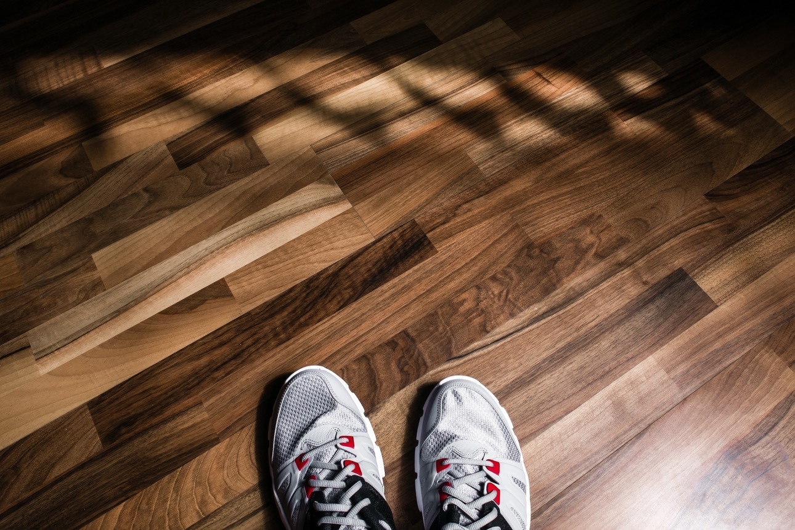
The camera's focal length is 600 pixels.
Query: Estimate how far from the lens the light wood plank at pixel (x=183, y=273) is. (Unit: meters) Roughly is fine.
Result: 0.67 meters
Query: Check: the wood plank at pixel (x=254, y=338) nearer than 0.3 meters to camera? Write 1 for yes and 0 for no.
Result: 0
